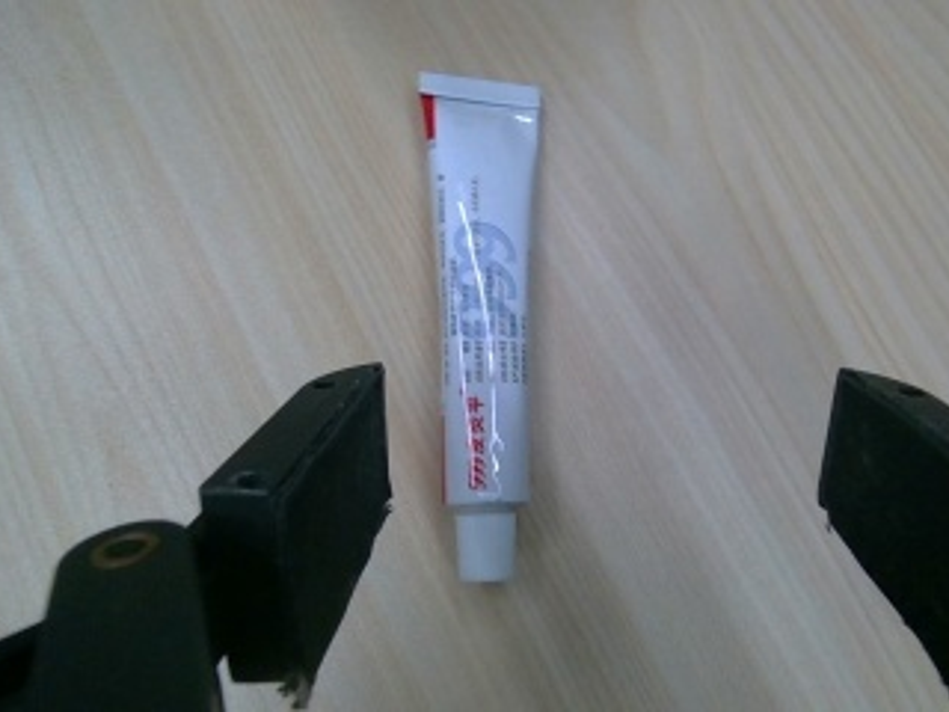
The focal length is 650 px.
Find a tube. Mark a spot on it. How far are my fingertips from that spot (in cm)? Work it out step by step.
Where the fingertips would meet: pixel (592, 393), depth ≈ 11.2 cm
Tube: pixel (478, 111), depth ≈ 17.8 cm
Ahead = object depth − fingertip depth = 17.8 − 11.2 = 6.6 cm
Right of the fingertips ≈ -2.6 cm
Down from the fingertips ≈ -7.4 cm
Straight-line distance = √(ahead² + right² + down²) = √(6.6² + (-2.6)² + (-7.4)²) = 10.3 cm
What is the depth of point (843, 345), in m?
0.19
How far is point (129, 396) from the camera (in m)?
0.16
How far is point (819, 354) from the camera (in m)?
0.19
